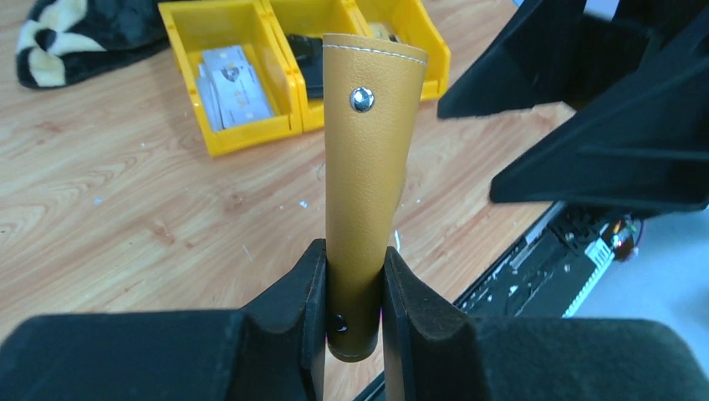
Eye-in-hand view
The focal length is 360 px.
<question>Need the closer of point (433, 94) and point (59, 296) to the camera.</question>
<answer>Point (59, 296).</answer>
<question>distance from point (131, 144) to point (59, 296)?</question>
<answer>18.4 cm.</answer>
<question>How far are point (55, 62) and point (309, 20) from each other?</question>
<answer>32.0 cm.</answer>
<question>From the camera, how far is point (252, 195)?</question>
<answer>45.5 cm.</answer>
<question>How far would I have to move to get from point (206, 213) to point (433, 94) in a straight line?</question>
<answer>36.9 cm.</answer>
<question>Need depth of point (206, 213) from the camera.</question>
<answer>43.3 cm.</answer>
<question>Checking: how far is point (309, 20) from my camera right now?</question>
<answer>52.4 cm.</answer>
